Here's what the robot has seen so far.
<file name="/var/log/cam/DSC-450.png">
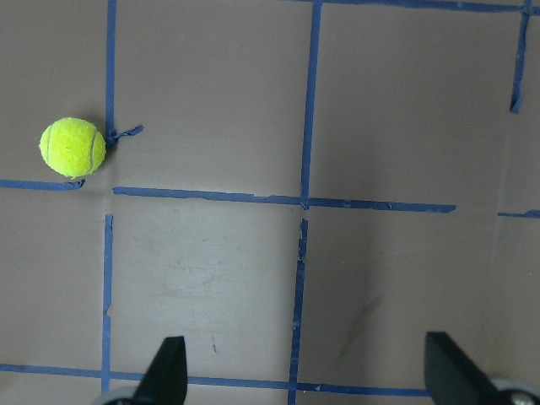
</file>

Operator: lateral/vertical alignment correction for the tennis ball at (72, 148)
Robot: Left by 22.7cm, then up by 8.7cm
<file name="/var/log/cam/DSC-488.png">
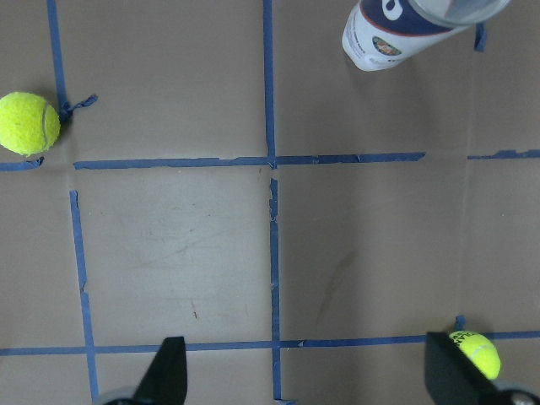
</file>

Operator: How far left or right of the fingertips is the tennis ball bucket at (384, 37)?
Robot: Right by 8.0cm
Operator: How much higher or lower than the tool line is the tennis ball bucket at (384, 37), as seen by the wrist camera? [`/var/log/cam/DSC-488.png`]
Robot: Up by 17.7cm
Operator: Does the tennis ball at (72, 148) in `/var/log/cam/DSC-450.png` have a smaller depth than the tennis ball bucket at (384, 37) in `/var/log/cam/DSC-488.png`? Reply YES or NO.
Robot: NO
